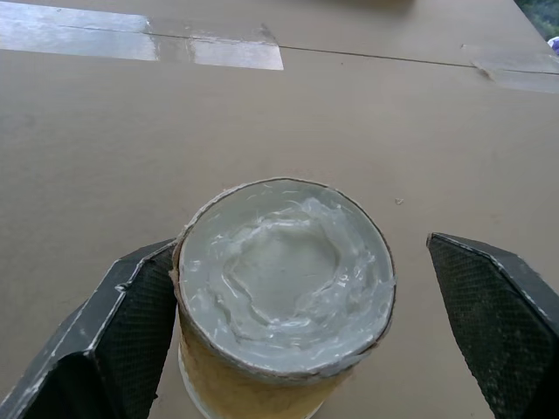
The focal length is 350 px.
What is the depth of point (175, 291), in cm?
7.5
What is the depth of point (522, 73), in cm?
27.7
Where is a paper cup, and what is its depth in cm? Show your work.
Location: (285, 291)
Edges: (176, 298), (395, 298)
Size in pixels = 395 - 176 = 219 px
Physical size: about 5.1 cm
Distance = focal length * physical size / size in pixels = 350 * 5.1 / 219 = 8.2 cm
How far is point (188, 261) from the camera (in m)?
0.079
